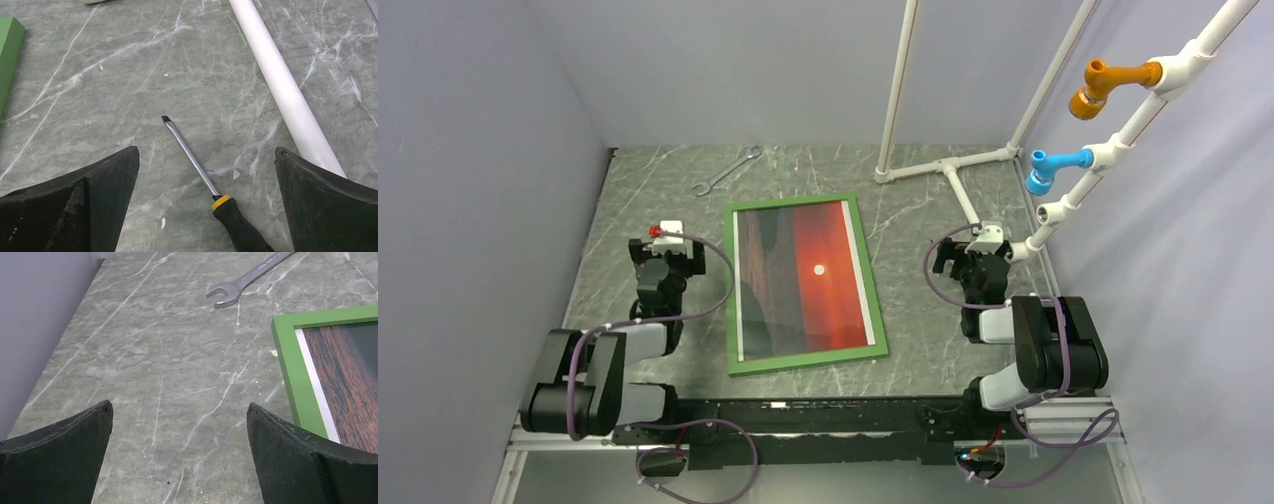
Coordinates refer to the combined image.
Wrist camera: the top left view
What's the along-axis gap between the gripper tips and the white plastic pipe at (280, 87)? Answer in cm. 9 cm.
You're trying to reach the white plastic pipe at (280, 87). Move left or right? Right.
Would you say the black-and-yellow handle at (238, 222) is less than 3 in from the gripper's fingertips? Yes.
